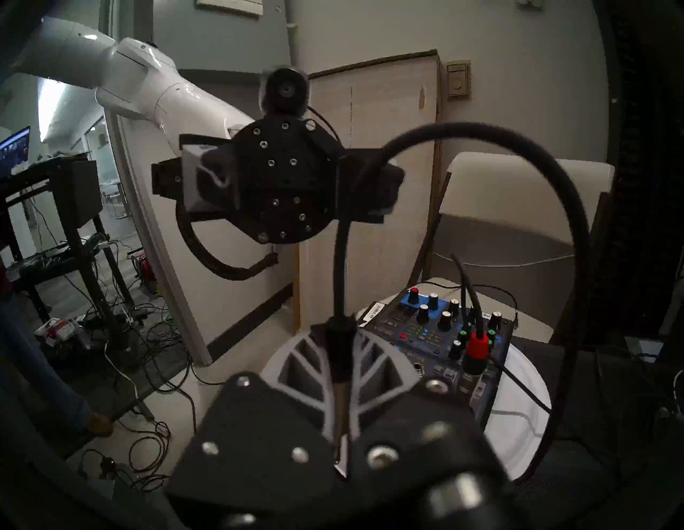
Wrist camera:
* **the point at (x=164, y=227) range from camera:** 951mm
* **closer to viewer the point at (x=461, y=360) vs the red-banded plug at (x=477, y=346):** the red-banded plug at (x=477, y=346)
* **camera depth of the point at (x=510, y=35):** 701mm
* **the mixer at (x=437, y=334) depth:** 272mm
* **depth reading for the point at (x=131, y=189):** 825mm
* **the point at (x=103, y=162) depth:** 4261mm
